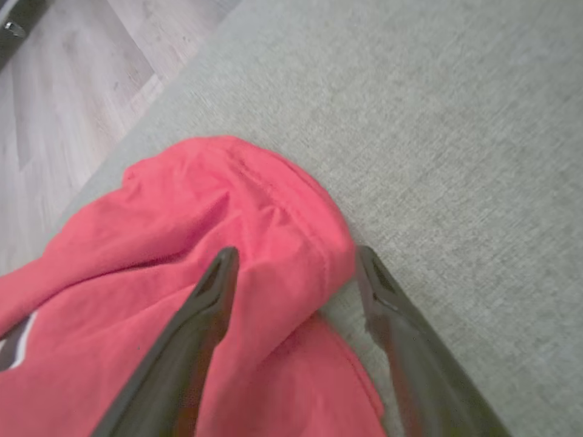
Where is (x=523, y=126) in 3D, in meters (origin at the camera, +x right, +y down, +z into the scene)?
(0.086, -0.034, 0.107)

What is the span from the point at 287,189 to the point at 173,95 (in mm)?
158

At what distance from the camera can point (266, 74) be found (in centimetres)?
18.2

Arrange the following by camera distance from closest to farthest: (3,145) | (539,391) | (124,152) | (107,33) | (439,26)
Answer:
(539,391) → (439,26) → (124,152) → (107,33) → (3,145)

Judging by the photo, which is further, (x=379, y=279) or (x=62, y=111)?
(x=62, y=111)

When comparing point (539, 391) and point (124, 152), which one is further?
point (124, 152)

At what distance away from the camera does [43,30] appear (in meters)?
1.619

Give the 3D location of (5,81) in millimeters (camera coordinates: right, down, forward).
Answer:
(-1632, -786, 1656)

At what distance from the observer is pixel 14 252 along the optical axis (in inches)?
40.54

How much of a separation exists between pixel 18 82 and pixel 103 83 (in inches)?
35.42

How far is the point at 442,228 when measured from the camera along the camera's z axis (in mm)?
110

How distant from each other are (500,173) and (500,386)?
7.3 centimetres

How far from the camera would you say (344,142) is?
0.459 feet

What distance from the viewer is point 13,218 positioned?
1112mm

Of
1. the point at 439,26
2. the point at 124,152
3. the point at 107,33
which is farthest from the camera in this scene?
the point at 107,33

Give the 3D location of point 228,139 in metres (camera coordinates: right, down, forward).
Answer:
(-0.034, -0.042, 0.161)

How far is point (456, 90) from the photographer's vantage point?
4.83 inches

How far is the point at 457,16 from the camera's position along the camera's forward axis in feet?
0.435

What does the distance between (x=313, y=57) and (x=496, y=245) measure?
13.3 centimetres

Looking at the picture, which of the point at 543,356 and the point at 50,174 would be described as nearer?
the point at 543,356

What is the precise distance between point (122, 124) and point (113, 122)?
6.8 centimetres

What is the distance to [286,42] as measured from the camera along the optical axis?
183mm

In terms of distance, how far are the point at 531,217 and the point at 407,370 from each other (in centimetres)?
7.4
